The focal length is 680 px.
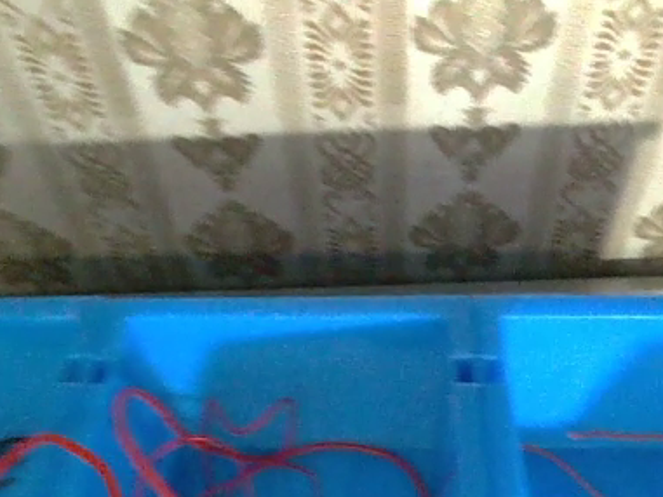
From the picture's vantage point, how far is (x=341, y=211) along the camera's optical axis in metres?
0.413

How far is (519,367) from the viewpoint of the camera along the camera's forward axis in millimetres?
293

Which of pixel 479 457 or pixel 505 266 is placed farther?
pixel 505 266

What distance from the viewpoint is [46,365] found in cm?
30.6

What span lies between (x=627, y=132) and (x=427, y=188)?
4.49 inches

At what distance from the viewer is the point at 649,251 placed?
432 mm

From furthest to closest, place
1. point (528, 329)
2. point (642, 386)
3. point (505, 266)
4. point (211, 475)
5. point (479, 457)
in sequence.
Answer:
1. point (505, 266)
2. point (211, 475)
3. point (642, 386)
4. point (528, 329)
5. point (479, 457)

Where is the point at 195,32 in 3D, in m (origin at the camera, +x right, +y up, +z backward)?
(-0.065, 0.103, -0.333)

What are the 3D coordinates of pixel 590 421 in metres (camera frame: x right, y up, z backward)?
(0.128, -0.085, -0.325)

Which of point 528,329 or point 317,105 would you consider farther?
point 317,105

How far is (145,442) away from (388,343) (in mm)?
115

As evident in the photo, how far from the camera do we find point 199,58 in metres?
0.343

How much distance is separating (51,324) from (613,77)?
0.292 m

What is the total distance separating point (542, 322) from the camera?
0.888 ft

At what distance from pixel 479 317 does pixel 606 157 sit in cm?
16.6

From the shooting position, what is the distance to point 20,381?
317 millimetres

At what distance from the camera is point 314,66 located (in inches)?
13.57

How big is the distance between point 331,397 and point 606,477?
0.146 meters

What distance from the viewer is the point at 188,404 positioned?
0.323 m

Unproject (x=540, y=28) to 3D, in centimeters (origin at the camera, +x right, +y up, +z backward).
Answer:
(10.0, 10.5, -32.6)

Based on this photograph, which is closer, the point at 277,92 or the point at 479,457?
the point at 479,457

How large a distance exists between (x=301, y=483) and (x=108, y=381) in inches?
4.86

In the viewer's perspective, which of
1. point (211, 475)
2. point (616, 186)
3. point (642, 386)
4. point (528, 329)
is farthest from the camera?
point (616, 186)
